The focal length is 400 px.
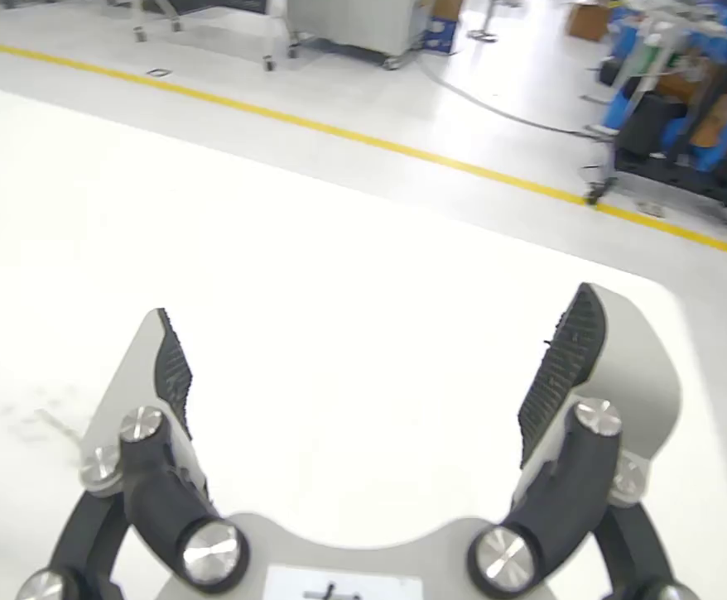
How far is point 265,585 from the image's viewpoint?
55 mm

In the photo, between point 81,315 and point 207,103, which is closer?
point 81,315

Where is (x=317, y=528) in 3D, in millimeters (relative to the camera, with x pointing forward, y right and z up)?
(235, -25, -136)

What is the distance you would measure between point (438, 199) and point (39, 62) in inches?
104.02

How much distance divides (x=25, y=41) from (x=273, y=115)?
2.08 meters

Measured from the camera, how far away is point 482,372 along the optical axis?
315 mm

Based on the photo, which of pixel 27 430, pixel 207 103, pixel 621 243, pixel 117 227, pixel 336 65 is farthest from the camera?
pixel 336 65

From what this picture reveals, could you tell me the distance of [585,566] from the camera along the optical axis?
237 mm

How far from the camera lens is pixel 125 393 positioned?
3.50 inches

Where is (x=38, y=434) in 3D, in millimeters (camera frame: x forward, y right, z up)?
(248, -215, -90)

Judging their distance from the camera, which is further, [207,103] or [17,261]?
[207,103]

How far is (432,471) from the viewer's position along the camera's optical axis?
0.864 ft

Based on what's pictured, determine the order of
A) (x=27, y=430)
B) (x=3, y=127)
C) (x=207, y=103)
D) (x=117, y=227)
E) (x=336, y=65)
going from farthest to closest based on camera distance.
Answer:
(x=336, y=65) → (x=207, y=103) → (x=3, y=127) → (x=117, y=227) → (x=27, y=430)

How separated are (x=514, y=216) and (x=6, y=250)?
1.67m

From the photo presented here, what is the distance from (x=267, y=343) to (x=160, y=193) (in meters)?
0.24

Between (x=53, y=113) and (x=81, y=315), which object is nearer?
(x=81, y=315)

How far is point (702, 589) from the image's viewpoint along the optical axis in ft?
0.76

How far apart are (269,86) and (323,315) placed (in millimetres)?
2414

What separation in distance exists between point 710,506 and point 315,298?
1.047ft

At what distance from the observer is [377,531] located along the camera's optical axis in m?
0.24

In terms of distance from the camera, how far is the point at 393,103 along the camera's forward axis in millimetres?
2307

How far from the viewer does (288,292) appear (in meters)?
0.35

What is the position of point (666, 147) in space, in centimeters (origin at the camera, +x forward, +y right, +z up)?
(183.2, 143.9, 71.7)
